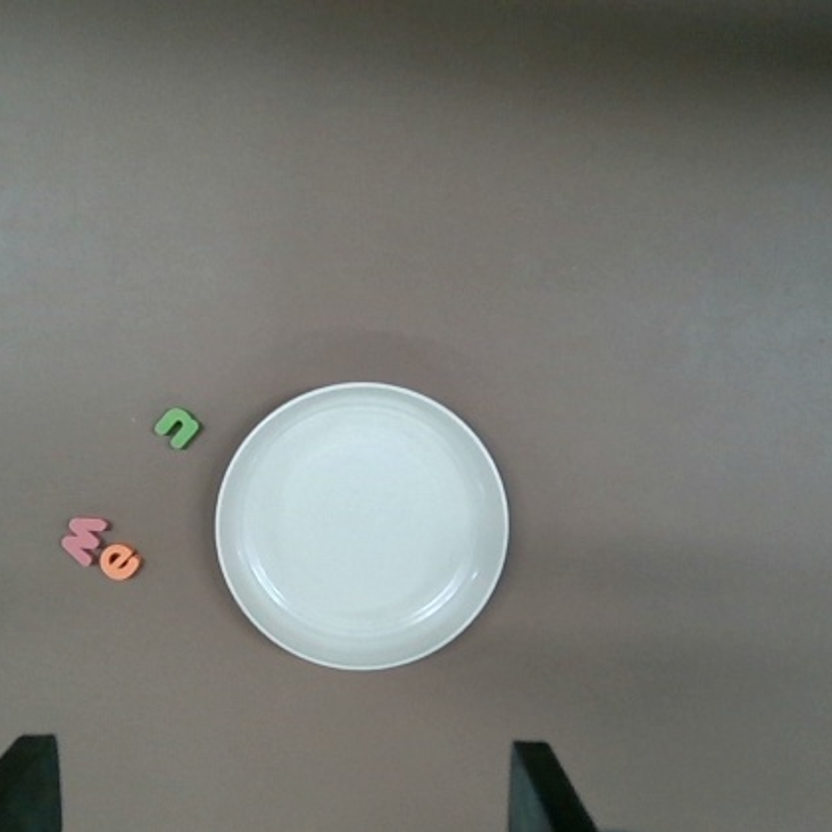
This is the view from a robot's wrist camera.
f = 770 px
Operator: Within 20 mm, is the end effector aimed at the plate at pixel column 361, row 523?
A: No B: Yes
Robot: A
